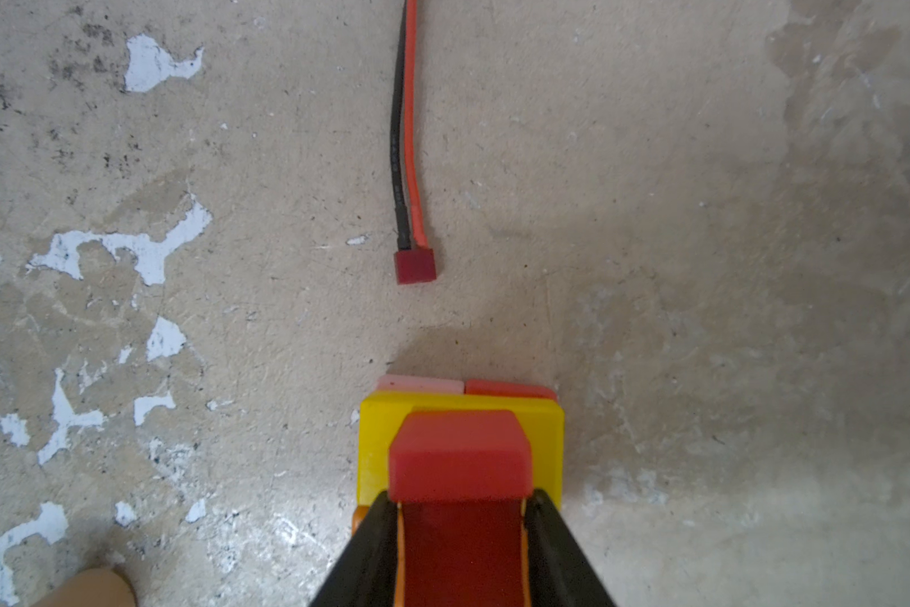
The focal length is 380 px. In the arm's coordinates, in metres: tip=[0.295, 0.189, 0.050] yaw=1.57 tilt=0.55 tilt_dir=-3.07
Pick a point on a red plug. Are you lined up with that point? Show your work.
Red plug: at (417, 270)
Going straight down, the gripper lands at: (459, 458)
Offset right in the image ≈ -0.015 m
Offset up in the image ≈ 0.062 m
Image right, in the arm's axes = (cos(yaw), sin(yaw)) = (cos(1.57), sin(1.57)) = (0.001, 1.000)
Image up, in the arm's axes = (-sin(yaw), cos(yaw)) = (-1.000, 0.001)
Move = offset right × image right + offset up × image up = -0.015 × (0.001, 1.000) + 0.062 × (-1.000, 0.001) = (-0.062, -0.015) m
Goal = tip + move = (0.295, 0.189) + (-0.062, -0.015) = (0.233, 0.174) m
Distance to move = √((-0.062)² + (-0.015)²) = 0.064 m
Lined up (within 0.02 m)? 0.064 ≥ 0.02, so no
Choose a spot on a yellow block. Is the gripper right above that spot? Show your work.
Yellow block: at (387, 406)
Going straight down, the gripper lands at: (459, 458)
Offset right in the image ≈ -0.020 m
Offset up in the image ≈ 0.022 m
Image right, in the arm's axes = (cos(yaw), sin(yaw)) = (cos(1.57), sin(1.57)) = (0.001, 1.000)
Image up, in the arm's axes = (-sin(yaw), cos(yaw)) = (-1.000, 0.001)
Move = offset right × image right + offset up × image up = -0.020 × (0.001, 1.000) + 0.022 × (-1.000, 0.001) = (-0.022, -0.020) m
Goal = tip + move = (0.295, 0.189) + (-0.022, -0.020) = (0.273, 0.169) m
Distance to move = √((-0.022)² + (-0.020)²) = 0.030 m
Lined up (within 0.02 m)? 0.030 ≥ 0.02, so no
